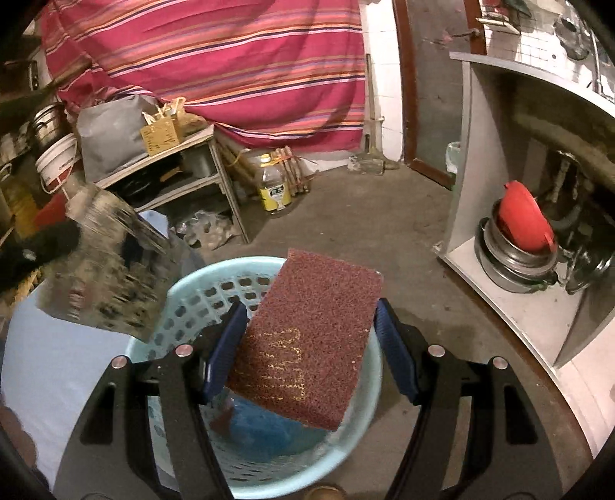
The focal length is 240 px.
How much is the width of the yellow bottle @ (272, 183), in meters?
0.141m

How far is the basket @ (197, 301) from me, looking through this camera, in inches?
10.4in

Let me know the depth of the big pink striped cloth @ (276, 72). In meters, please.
1.030m

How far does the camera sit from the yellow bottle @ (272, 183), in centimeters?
118.7cm

